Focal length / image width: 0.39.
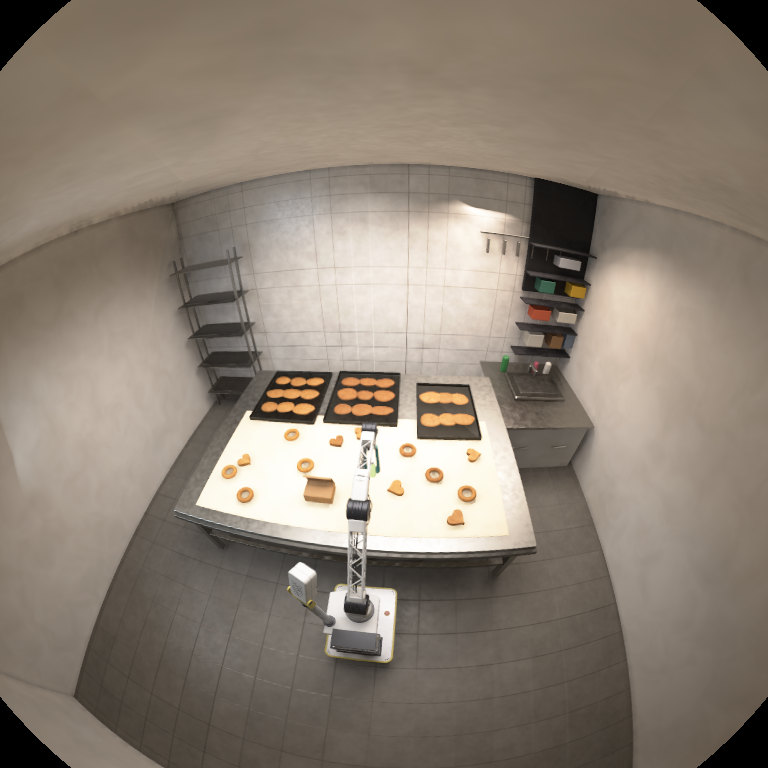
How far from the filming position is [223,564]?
7.663 feet

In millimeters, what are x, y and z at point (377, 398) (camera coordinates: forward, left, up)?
(3068, 67, -149)

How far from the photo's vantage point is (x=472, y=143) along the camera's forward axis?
51.89 inches

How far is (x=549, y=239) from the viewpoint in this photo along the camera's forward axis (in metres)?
2.82

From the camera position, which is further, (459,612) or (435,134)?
(459,612)

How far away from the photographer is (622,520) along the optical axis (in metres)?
2.08

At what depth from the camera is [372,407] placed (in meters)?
3.02

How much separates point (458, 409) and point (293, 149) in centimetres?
268.4

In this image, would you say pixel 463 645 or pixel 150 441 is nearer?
pixel 463 645

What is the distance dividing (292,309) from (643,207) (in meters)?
4.24

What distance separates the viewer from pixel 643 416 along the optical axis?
79.59 inches

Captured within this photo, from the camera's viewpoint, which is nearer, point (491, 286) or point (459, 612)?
point (459, 612)

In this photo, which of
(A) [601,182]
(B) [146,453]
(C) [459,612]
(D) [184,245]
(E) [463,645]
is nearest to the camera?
(A) [601,182]

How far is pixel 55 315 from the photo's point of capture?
1.48 meters

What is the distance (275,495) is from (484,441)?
73.71 inches

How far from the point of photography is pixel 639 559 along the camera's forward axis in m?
1.67

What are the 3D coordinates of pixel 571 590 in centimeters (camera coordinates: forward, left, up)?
(200.6, -182.3, -200.8)

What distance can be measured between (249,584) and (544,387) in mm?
3904

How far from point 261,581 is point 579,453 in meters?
3.87

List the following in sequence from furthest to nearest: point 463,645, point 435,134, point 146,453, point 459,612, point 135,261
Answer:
1. point 146,453
2. point 135,261
3. point 459,612
4. point 463,645
5. point 435,134

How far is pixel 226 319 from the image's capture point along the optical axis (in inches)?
152.27

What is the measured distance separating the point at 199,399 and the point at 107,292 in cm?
227.5

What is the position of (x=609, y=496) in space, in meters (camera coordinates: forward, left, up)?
(2.387, -2.401, -1.198)
